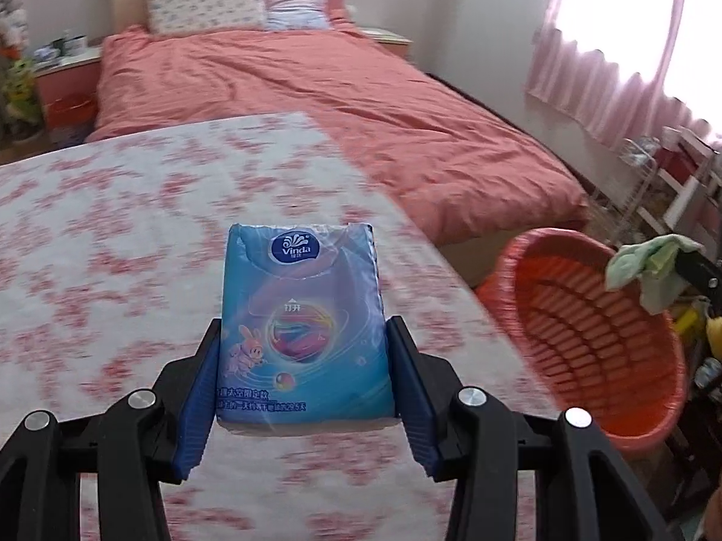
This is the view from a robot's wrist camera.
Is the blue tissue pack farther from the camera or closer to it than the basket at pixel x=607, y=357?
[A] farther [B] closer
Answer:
[B]
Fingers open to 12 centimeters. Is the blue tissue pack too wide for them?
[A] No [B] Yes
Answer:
[A]
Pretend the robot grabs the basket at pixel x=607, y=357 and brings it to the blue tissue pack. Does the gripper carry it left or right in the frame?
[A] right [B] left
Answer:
[B]
